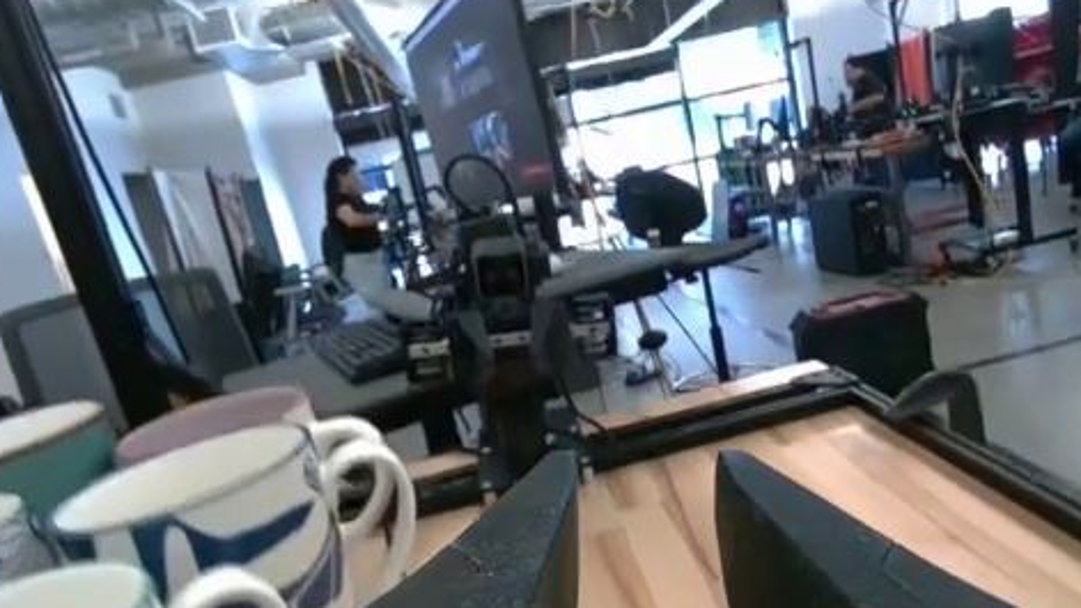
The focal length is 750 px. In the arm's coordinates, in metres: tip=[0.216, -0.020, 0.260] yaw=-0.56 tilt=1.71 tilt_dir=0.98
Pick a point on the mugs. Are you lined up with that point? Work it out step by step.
Mugs: pixel (223, 517)
Where the gripper would land if it went straight down: below the picture
Gap right in the picture ≈ -0.132 m
Gap up in the picture ≈ 0.111 m
Picture right, in the arm's axes = (cos(yaw), sin(yaw)) = (cos(-0.56), sin(-0.56)) = (0.847, -0.531)
Picture up, in the arm's axes = (-sin(yaw), cos(yaw)) = (0.531, 0.847)
Move = gap right * picture right + gap up * picture up = -0.132 * (0.847, -0.531) + 0.111 * (0.531, 0.847) = (-0.053, 0.164) m
New position = tip + move = (0.216, -0.020) + (-0.053, 0.164) = (0.163, 0.144) m
Distance to move = sqrt((-0.053)^2 + 0.164^2) = 0.172 m
Lined up (within 0.02 m)? 0.172 >= 0.02, so no
